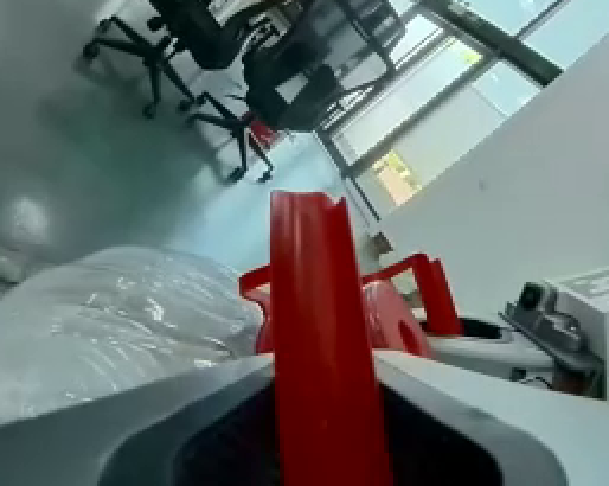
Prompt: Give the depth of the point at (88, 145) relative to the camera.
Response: 1.07 meters

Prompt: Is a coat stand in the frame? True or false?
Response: False

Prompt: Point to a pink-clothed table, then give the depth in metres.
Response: No pink-clothed table in view

